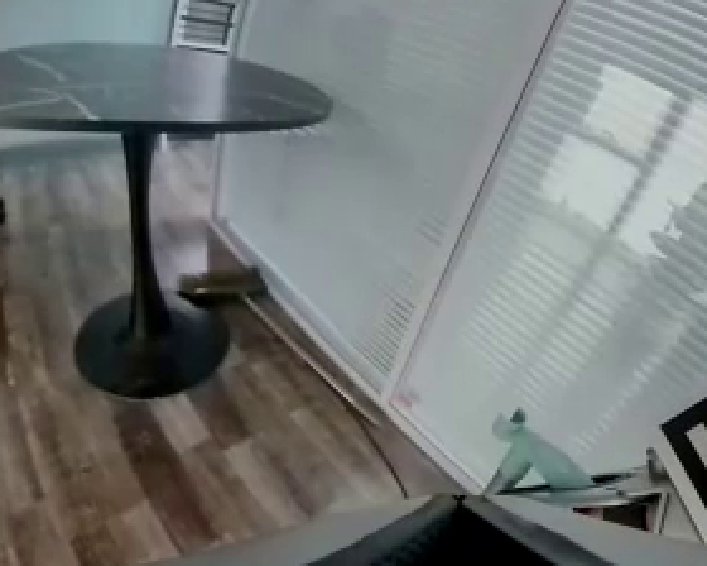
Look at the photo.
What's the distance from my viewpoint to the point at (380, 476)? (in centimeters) Depth: 88.2 cm.
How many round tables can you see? Just one
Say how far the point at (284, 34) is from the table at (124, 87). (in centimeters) Estimated: 69.5 cm.
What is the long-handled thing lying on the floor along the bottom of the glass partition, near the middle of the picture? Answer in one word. Broom
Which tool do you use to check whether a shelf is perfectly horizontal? A spirit level
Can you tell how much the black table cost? No, I can't tell its price from what I see.
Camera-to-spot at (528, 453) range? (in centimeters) That's 22.8 cm.
